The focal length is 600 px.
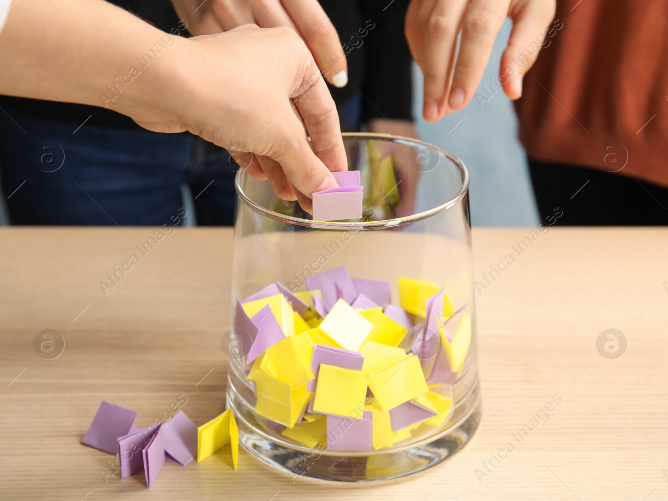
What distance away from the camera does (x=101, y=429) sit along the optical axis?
47 cm

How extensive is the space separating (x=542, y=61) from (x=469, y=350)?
66cm

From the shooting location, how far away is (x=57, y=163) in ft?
2.97

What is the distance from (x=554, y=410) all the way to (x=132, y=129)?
708mm

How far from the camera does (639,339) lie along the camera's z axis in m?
0.60

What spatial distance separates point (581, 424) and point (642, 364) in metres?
0.11

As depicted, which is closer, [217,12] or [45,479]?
[45,479]

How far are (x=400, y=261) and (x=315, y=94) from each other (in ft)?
0.45

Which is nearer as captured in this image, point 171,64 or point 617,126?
point 171,64

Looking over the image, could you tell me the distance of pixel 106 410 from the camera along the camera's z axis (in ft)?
1.57

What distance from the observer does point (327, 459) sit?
16.9 inches

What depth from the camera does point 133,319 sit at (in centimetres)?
62

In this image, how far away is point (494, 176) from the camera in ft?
6.84

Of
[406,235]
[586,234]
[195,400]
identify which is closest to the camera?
[406,235]

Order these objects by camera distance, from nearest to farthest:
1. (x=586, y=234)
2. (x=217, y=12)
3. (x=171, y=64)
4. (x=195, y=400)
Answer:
(x=171, y=64) < (x=195, y=400) < (x=217, y=12) < (x=586, y=234)

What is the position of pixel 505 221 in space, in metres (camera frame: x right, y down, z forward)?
(0.61, -0.10, 2.12)

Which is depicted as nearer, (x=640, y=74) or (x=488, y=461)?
(x=488, y=461)

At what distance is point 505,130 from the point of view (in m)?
2.07

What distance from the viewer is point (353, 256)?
466 mm

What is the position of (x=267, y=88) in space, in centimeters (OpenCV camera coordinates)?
(-4, -10, 38)

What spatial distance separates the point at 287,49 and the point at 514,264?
43cm

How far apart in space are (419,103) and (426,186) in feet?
5.50

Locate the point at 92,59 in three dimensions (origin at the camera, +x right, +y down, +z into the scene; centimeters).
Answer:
(-13, -10, 32)
